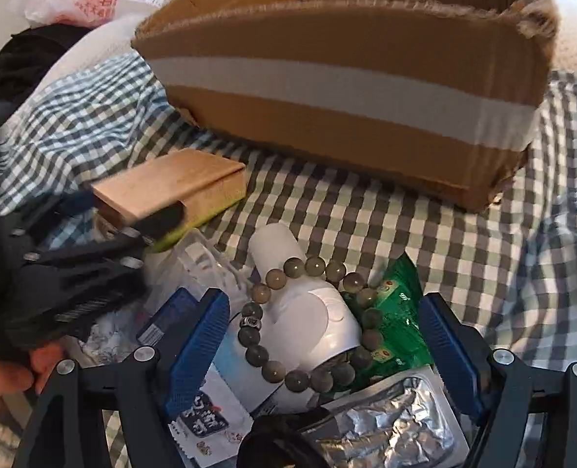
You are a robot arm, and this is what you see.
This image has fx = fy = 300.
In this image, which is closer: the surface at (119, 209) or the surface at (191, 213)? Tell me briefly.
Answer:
The surface at (119, 209) is the nearer one.
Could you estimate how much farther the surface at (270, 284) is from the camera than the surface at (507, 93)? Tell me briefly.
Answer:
Approximately 9.5 centimeters.
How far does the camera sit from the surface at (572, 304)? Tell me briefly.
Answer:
Maybe 11.6 centimeters.
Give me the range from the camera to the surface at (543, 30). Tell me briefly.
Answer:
5.4 centimeters or so.
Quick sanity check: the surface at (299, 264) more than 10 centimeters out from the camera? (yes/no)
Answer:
yes
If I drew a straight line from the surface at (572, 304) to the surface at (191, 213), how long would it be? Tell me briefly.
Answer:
roughly 25.6 centimeters
